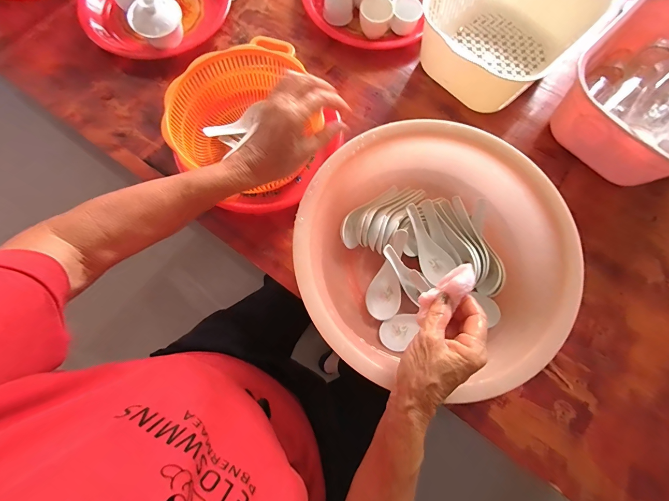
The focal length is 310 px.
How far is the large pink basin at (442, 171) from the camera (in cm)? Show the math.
Edge pixels: (293, 260), (584, 260)
Actual span ≈ 38.0 cm
Apparent span = 584 - 293 = 291 px
Depth = focal length * actual span / apparent span = 310 * 38.0 / 291 = 40.5 cm
